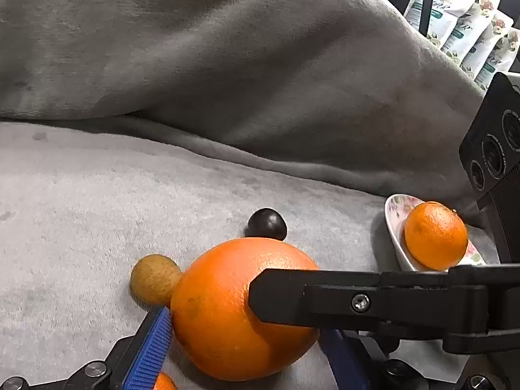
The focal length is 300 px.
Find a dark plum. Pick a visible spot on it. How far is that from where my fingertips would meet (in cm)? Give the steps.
Where the fingertips would meet: at (246, 309), depth: about 13.1 cm
Dark plum: at (265, 223), depth: about 20.1 cm
Forward = object depth - fingertip depth = 20.1 - 13.1 = 7.0 cm
Right of the fingertips: about 1.3 cm
Down from the fingertips: about -4.0 cm
Straight-line distance = sqrt(forward^2 + right^2 + down^2) = sqrt(7.0^2 + 1.3^2 + (-4.0)^2) = 8.2 cm
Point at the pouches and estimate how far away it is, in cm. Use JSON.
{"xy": [468, 39], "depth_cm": 35.0}
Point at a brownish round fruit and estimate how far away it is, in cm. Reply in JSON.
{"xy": [155, 280], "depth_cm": 13.9}
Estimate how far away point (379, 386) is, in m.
0.068
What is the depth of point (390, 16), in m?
0.201
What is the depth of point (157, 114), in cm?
24.7
